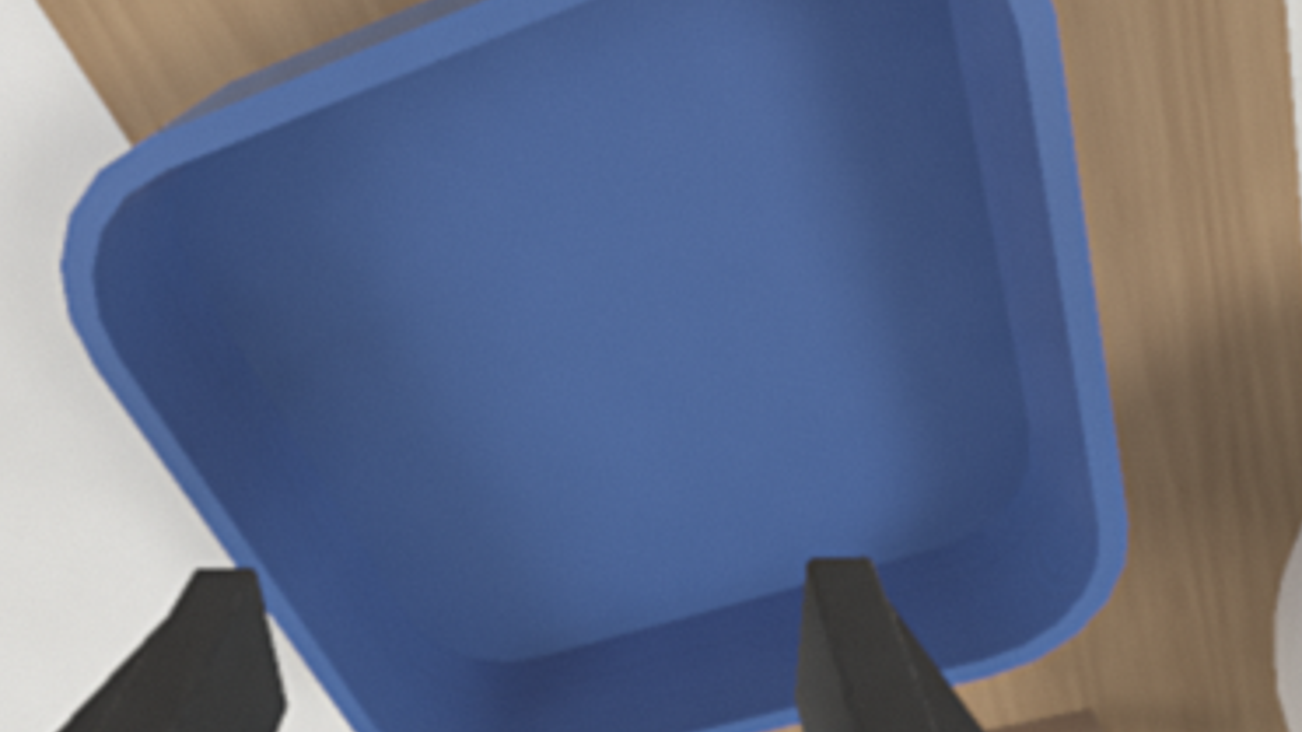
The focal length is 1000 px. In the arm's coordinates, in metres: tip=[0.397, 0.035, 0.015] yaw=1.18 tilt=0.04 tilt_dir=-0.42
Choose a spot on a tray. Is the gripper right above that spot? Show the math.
Tray: pixel (635, 323)
Going straight down, the gripper lands at: (569, 270)
Offset right in the picture ≈ 0.013 m
Offset up in the picture ≈ -0.012 m
Picture right, in the arm's axes = (cos(yaw), sin(yaw)) = (cos(1.18), sin(1.18)) = (0.381, 0.925)
Picture up, in the arm's axes = (-sin(yaw), cos(yaw)) = (-0.925, 0.381)
Move = offset right × picture right + offset up × picture up = 0.013 × (0.381, 0.925) + (-0.012) × (-0.925, 0.381) = (0.016, 0.007) m
Target = tip + move = (0.397, 0.035) + (0.016, 0.007) = (0.413, 0.042) m
Distance to move = √(0.016² + 0.007²) = 0.017 m
Lined up (within 0.02 m)? 0.017 < 0.02, so yes
